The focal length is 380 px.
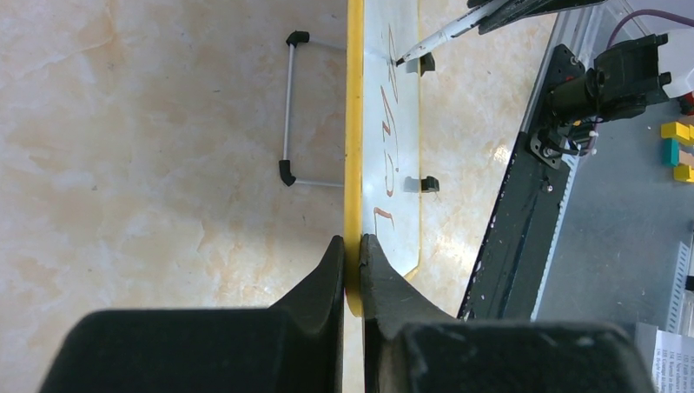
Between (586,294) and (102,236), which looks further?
(586,294)

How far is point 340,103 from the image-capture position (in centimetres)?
40.4

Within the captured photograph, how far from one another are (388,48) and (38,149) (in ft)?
0.891

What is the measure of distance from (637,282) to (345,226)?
0.720 m

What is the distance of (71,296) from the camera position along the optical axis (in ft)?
0.944

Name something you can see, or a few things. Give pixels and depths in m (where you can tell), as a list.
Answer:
- thin U-shaped wire bracket (287, 109)
- whiteboard (389, 161)
- marker (437, 41): 0.237 m

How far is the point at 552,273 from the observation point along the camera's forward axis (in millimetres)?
537

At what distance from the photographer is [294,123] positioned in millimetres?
378

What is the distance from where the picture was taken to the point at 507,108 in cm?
52.5

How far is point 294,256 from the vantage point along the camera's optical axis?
14.50 inches

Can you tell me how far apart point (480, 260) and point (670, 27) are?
2.166 feet

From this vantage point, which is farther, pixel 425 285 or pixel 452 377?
pixel 425 285

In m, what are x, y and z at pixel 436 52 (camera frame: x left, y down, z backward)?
(-0.114, -0.183, -0.472)

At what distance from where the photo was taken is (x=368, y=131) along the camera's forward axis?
15.7cm

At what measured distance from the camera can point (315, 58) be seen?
1.291 feet

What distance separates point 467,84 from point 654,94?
0.213 metres

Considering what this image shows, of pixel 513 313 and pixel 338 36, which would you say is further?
pixel 513 313

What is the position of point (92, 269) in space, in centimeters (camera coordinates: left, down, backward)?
(19.9, 5.7, -29.5)
